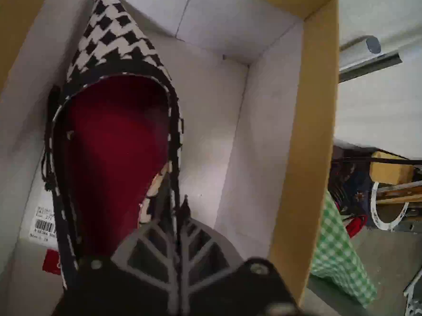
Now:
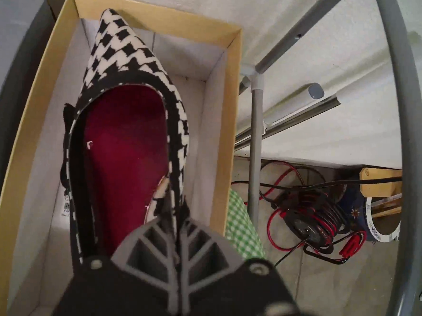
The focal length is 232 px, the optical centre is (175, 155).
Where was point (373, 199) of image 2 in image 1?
[380, 185]
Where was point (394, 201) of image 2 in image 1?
[398, 191]
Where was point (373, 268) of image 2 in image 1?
[364, 255]
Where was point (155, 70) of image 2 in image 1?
moved
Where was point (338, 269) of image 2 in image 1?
hidden
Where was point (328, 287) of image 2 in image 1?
hidden
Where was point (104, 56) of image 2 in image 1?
moved
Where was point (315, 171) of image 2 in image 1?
hidden
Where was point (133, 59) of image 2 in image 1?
moved
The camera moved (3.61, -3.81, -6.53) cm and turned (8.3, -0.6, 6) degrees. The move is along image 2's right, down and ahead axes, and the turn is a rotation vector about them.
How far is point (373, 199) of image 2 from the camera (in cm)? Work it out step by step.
In image 1: (380, 185)
Lens distortion: too large to triangulate
Depth ≈ 105.0 cm
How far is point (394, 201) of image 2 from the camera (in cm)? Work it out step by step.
In image 1: (398, 191)
Lens distortion: too large to triangulate
Depth ≈ 103.5 cm
